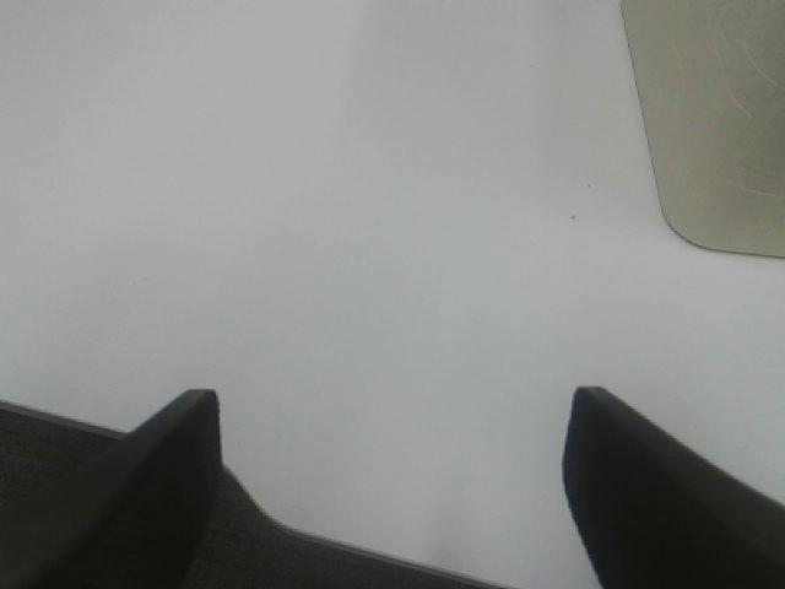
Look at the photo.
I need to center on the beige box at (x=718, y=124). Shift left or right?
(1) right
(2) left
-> 1
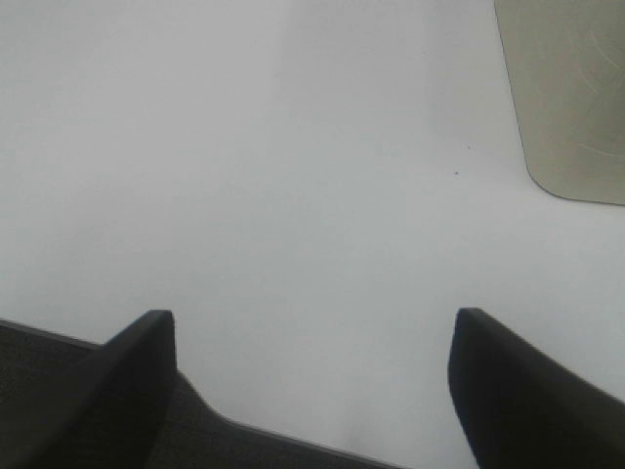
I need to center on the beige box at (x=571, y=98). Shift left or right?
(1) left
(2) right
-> 2
